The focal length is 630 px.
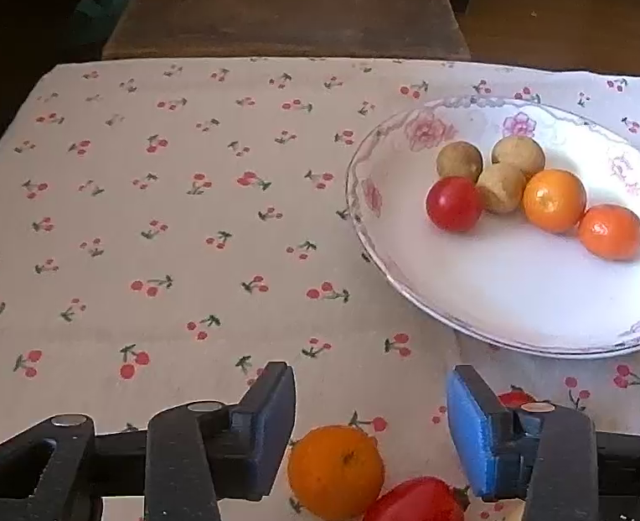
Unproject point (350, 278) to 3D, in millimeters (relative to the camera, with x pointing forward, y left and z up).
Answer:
(296, -14, -8)

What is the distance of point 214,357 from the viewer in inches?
10.23

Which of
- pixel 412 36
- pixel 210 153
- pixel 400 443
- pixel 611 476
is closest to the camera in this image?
pixel 611 476

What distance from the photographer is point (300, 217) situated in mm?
323

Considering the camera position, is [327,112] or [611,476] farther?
[327,112]

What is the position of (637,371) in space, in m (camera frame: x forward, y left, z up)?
(0.262, -0.147, -0.053)

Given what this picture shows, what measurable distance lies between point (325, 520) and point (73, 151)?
25.5cm

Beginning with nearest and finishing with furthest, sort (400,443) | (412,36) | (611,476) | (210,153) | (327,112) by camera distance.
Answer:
(611,476), (400,443), (210,153), (327,112), (412,36)

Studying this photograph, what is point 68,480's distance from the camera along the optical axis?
7.8 cm

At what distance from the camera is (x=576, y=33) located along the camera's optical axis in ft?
3.333

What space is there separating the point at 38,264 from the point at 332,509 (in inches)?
7.21

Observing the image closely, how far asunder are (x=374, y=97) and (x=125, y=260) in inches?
7.88

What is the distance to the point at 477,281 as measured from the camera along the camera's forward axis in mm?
290

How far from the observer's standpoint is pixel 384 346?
270mm

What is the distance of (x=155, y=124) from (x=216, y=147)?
45 millimetres

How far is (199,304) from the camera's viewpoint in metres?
0.279

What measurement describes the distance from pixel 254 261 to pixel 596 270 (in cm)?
17.1

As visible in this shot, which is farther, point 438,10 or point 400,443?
point 438,10

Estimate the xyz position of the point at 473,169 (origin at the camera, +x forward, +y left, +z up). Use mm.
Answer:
(318, -80, 47)

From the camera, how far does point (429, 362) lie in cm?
26.6

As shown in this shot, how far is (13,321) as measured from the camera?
0.261 metres

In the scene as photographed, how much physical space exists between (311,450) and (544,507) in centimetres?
14.5

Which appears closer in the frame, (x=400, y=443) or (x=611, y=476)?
(x=611, y=476)
